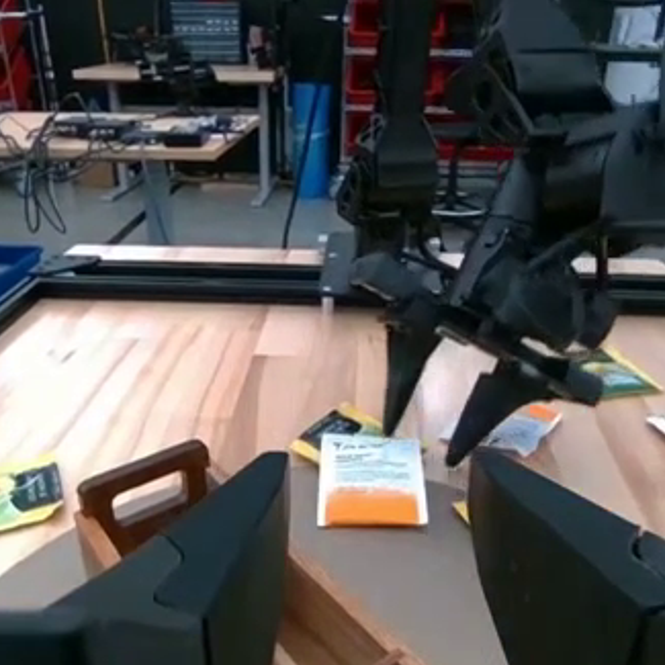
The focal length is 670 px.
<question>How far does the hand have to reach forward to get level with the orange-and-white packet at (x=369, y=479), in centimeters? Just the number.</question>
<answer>28.0</answer>
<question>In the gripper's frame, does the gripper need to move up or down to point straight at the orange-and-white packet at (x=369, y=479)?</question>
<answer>down</answer>
